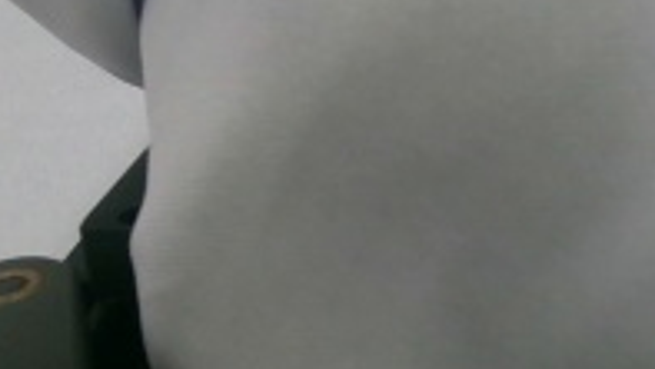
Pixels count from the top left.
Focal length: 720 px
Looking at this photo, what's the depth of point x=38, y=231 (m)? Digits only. 0.136
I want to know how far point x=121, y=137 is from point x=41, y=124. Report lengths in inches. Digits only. 0.6
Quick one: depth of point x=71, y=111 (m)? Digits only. 0.139
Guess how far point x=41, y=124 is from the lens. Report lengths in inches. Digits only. 5.5
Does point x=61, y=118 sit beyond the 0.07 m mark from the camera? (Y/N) Y
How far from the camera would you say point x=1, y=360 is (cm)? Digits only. 6.8
